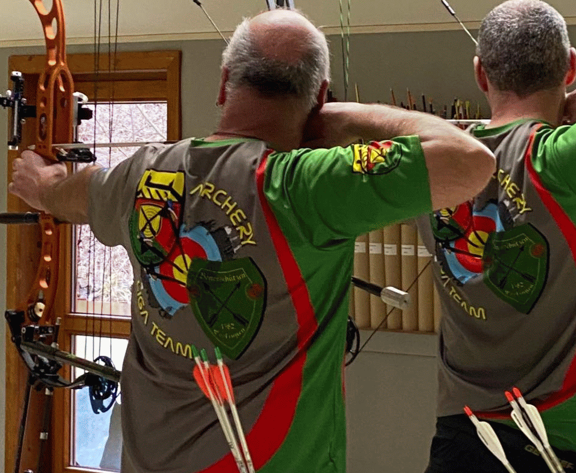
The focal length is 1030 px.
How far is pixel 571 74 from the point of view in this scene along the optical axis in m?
1.87

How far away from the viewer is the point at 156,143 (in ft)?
6.00

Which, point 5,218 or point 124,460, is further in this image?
point 5,218

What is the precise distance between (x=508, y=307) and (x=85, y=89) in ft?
10.5

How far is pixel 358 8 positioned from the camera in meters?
3.72

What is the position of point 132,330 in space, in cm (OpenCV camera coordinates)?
(-25, 15, 171)

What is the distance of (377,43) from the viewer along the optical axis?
3.87m

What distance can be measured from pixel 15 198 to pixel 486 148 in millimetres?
3444

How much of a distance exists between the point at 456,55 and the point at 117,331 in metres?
1.92

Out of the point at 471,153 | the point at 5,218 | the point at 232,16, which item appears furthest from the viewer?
the point at 232,16

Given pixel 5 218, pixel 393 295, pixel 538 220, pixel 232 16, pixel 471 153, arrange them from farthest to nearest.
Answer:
pixel 232 16 > pixel 5 218 > pixel 393 295 > pixel 538 220 > pixel 471 153

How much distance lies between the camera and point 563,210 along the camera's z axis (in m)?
1.69

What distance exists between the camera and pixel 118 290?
180 inches

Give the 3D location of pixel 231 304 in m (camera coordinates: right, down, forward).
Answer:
(-0.08, 0.10, 1.53)

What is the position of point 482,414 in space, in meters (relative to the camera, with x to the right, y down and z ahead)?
(0.34, 0.31, 1.78)

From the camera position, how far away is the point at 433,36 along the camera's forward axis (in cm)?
377

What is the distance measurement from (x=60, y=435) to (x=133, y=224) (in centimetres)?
332

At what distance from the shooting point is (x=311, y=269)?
152 cm

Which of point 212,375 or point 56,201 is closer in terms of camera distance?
point 212,375

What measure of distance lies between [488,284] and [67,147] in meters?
0.92

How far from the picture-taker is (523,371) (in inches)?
68.5

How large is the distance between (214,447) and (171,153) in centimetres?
45

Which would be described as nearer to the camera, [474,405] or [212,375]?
[212,375]
